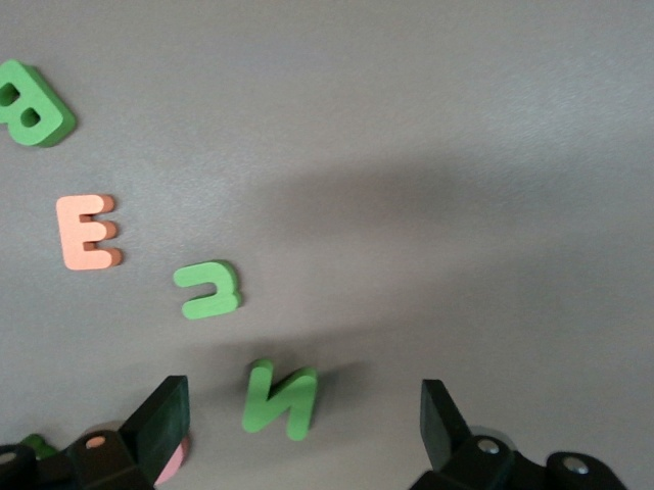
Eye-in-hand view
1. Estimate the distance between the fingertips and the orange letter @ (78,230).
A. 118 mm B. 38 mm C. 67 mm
A. 118 mm
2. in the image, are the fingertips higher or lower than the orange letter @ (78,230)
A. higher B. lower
B. lower
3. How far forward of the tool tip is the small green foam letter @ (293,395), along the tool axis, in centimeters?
1.1 cm
